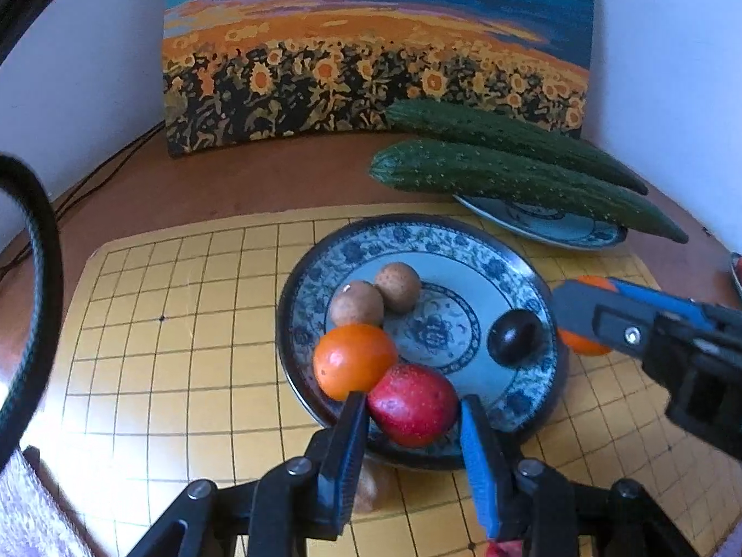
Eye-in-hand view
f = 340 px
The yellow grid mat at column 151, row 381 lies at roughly 13 centimetres from the camera.
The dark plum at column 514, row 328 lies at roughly 15 centimetres from the camera.
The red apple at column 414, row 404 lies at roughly 11 centimetres from the camera.
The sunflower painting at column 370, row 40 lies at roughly 24 centimetres from the camera.
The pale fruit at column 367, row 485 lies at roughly 11 centimetres from the camera.
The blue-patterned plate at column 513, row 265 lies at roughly 20 centimetres from the camera.
